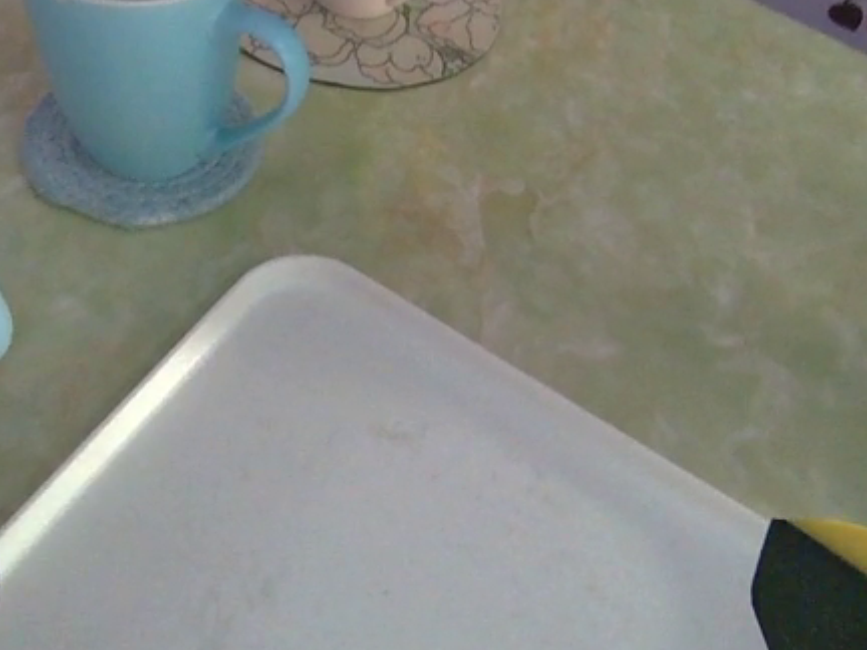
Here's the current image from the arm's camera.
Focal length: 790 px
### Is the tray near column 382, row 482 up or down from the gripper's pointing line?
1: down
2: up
1

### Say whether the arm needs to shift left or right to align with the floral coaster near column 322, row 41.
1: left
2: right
1

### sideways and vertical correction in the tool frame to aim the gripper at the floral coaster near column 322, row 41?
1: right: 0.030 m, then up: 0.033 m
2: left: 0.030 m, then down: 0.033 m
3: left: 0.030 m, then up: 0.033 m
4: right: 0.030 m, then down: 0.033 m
2

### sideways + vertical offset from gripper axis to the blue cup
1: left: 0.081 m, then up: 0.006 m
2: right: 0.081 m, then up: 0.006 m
1

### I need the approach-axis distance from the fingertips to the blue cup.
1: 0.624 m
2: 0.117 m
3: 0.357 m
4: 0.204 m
4

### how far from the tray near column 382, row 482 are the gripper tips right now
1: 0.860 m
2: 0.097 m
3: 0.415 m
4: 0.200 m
4

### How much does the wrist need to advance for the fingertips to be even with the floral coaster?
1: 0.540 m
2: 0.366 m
2

